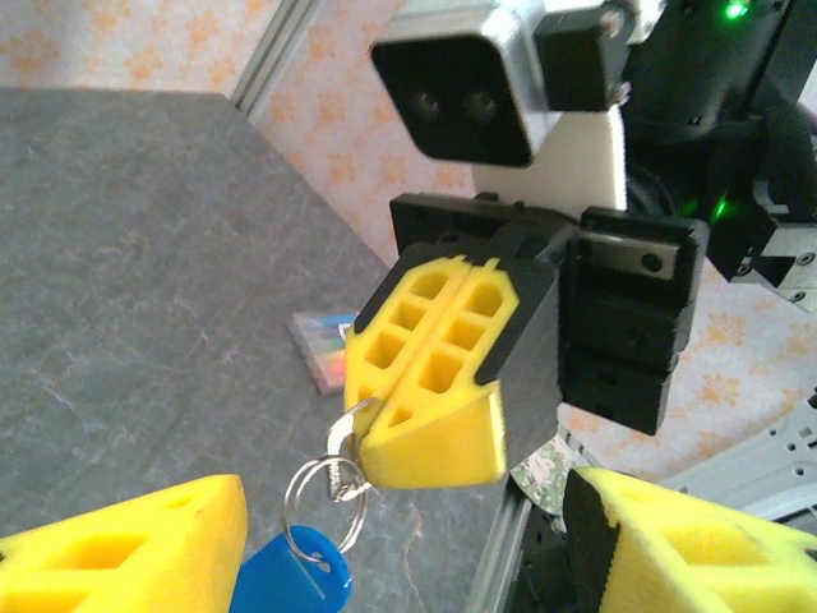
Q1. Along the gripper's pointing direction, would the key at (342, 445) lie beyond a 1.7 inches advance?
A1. nope

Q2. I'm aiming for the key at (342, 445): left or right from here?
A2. Left, as far as I can tell.

